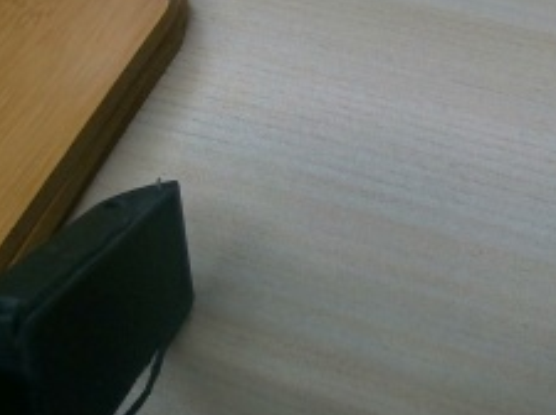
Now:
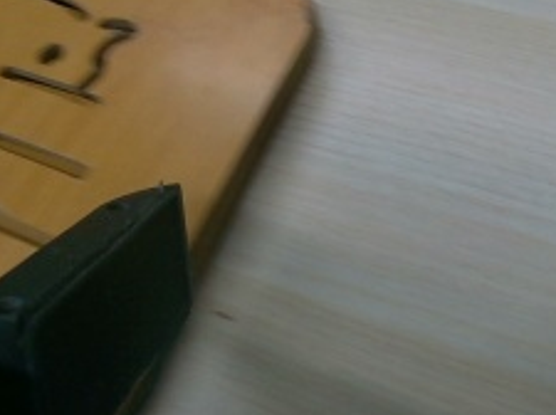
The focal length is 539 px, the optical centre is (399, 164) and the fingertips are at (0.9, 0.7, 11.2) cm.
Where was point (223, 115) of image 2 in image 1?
[66, 95]
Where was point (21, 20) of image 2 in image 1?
out of view
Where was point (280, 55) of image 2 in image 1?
[139, 33]
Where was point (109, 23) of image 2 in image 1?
out of view
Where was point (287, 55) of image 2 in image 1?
[147, 33]
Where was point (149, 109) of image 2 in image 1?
out of view
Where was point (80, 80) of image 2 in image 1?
out of view
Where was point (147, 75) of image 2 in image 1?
out of view
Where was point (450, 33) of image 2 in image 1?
[327, 15]
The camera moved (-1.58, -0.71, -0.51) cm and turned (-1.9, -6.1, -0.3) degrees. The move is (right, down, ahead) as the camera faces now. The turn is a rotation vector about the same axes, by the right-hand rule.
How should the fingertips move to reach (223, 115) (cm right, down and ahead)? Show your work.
Same point in image 1: (66, 95)
Lens distortion: small
Corrected for the turn = (66, 95) rotated by (1.9, 6.1, 0.3) degrees = (140, 80)
Parallax in x = 140 - 223 = -83 px
Pixels from centre = 140 - 399 = -259 px
Depth = (focal length * move right - pixels from centre * move ahead) / parallax = (539 * (-1.58) - (-259) * (-0.51)) / (-83) = (-851.62 - 132.09) / (-83) = -983.71 / (-83) = 11.9 cm
Right of the camera = (x - centre x) * depth / focal length = (223 - 399) * 11.9 / 539 = -3.9 cm
Down from the camera = (y - centre y) * depth / focal length = (115 - 164) * 11.9 / 539 = -1.1 cm
From the fingertips = (right, down, depth) - fingertips = (-3.9, -1.1, 11.9) - (0.9, 0.7, 11.2) = (-4.8, -1.8, 0.7) cm
Is that point where the fingertips would close? maybe
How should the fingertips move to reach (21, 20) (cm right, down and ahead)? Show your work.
Same point in image 1: out of view, so can't triangulate
Depth ≈ 13.2 cm
Right of the camera ≈ -9.4 cm
Down from the camera ≈ -3.6 cm
From the fingertips = (right, down, depth) - fingertips = (-9.4, -3.6, 13.2) - (0.9, 0.7, 11.2) = (-10.3, -4.3, 2.0) cm
Is that point where the fingertips would close? no
